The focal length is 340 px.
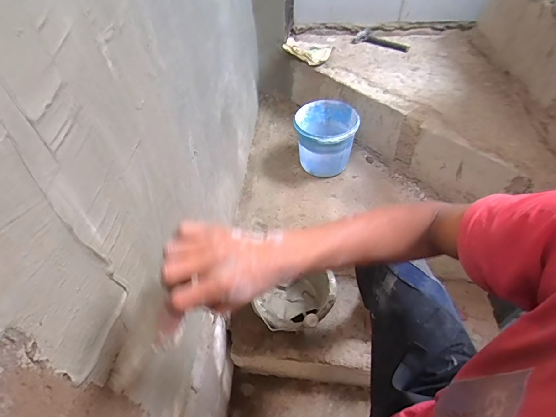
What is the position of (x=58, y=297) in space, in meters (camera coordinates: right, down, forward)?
(-0.222, 0.090, 0.345)

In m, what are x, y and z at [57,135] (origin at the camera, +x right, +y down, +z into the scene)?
(-0.213, -0.070, 0.330)

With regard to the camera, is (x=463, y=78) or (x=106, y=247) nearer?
(x=106, y=247)

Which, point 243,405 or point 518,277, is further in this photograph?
point 243,405

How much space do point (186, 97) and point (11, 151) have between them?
44.0 centimetres

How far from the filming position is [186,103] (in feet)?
2.23

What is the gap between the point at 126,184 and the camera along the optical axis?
462 mm

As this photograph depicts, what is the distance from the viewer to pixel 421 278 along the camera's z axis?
63.2 centimetres

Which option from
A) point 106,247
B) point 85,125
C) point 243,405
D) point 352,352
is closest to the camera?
point 85,125

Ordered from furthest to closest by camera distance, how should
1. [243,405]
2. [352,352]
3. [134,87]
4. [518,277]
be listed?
[243,405], [352,352], [134,87], [518,277]

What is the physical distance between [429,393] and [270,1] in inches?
52.99

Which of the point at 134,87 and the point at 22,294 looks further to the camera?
the point at 134,87

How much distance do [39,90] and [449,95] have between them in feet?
3.65

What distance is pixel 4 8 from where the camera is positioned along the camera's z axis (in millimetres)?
271

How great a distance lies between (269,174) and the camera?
1.25 meters

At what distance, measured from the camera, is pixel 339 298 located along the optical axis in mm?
1137

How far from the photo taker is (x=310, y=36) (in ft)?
4.82

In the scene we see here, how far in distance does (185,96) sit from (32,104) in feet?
1.32

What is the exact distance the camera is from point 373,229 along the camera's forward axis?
441mm

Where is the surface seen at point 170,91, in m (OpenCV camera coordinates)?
(-0.190, -0.206, 0.604)

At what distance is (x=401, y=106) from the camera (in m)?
1.07

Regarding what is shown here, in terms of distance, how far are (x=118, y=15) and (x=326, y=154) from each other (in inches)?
29.65

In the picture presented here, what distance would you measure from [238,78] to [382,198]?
641 millimetres
